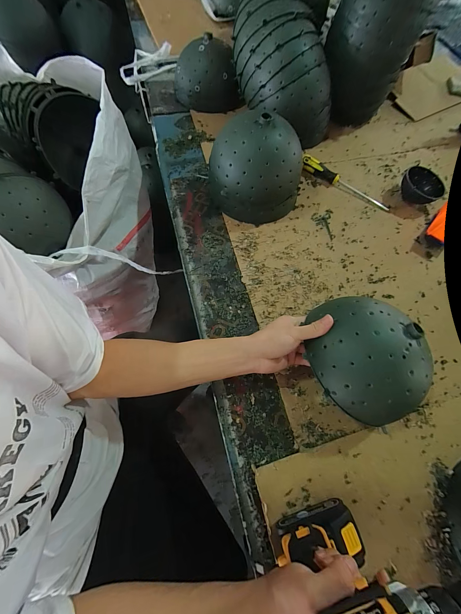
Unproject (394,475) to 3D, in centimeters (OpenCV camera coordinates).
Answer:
(26.6, 27.3, 40.4)

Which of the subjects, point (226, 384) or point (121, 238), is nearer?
point (226, 384)

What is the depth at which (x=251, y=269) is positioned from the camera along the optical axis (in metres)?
0.54

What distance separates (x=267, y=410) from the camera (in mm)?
432

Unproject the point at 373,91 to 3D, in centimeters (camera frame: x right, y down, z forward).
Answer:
(37.0, -56.0, 63.1)

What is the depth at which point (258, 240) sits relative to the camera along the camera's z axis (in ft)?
1.85

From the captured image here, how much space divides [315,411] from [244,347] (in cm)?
19.4

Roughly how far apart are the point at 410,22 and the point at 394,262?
0.52m

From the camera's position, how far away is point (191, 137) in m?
0.68

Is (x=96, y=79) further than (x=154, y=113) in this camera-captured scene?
No

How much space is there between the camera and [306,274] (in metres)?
0.54

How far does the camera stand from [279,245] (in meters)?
0.56

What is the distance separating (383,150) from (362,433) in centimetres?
75.8

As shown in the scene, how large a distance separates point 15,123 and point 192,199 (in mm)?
405

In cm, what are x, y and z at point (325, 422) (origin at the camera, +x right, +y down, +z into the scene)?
(16.4, 19.9, 42.8)

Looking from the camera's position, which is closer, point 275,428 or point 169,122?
point 275,428

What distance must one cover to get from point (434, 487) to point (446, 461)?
0.160 feet

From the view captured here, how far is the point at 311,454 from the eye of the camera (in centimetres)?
40.3

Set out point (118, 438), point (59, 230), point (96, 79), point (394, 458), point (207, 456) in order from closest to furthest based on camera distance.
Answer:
1. point (394, 458)
2. point (118, 438)
3. point (59, 230)
4. point (96, 79)
5. point (207, 456)

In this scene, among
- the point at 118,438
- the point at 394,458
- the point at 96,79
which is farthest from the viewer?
the point at 96,79

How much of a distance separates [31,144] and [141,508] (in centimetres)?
89.3

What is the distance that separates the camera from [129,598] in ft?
0.88

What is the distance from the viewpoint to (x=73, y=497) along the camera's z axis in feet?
1.23
